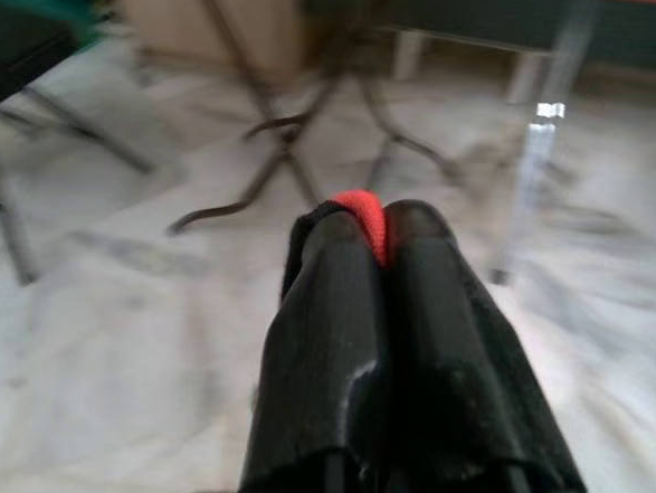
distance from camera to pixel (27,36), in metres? About 0.866 metres
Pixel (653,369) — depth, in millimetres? About 899 millimetres
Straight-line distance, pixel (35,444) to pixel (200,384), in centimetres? About 29.2 centimetres
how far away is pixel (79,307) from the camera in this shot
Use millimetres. About 924 millimetres
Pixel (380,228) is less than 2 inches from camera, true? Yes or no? No
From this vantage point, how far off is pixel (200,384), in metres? About 0.837 metres
